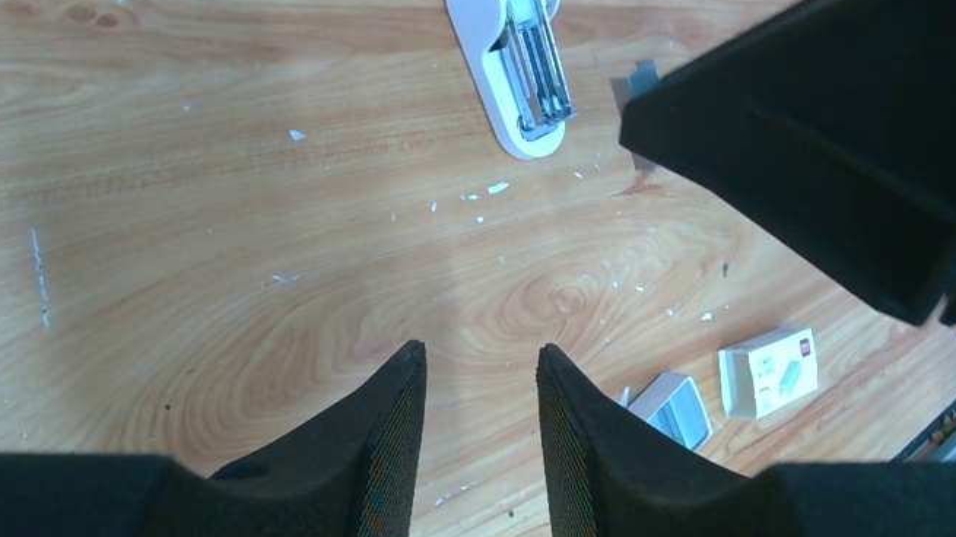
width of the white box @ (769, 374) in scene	3 cm
